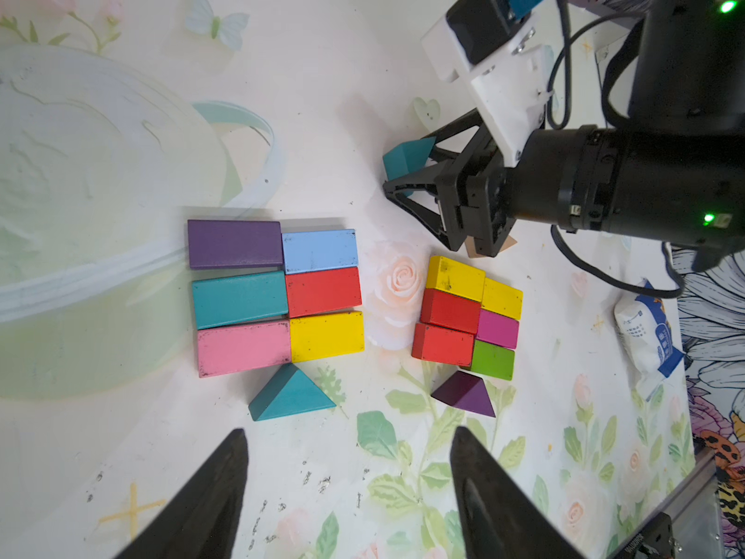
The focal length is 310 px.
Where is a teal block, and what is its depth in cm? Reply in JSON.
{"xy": [233, 299], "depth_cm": 20.9}
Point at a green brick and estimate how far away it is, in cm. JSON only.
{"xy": [491, 359], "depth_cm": 31.5}
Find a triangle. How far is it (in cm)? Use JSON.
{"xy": [289, 394], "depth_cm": 20.9}
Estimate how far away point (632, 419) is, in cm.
46.1
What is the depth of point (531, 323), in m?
0.37
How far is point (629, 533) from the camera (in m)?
0.44
